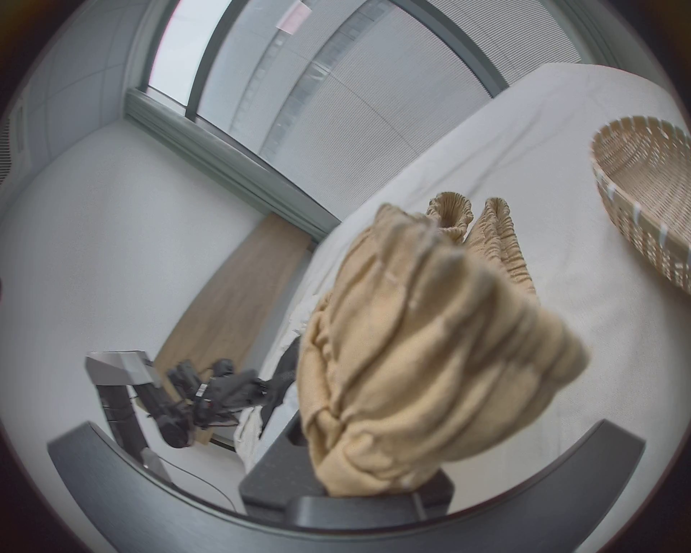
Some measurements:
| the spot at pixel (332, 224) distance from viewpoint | 1.387 m |
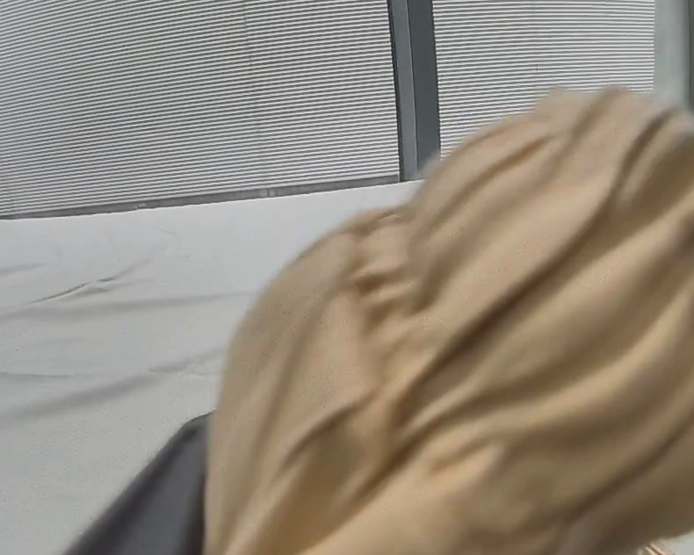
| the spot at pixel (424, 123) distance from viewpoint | 1.089 m |
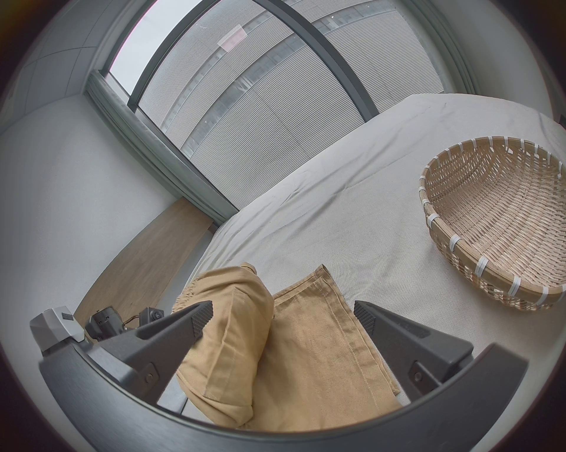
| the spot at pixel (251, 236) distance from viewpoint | 0.668 m |
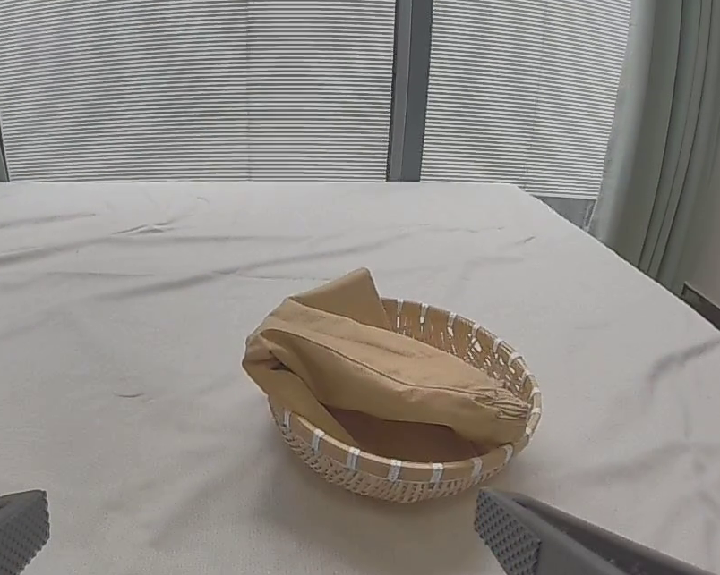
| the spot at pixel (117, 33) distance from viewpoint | 1.191 m |
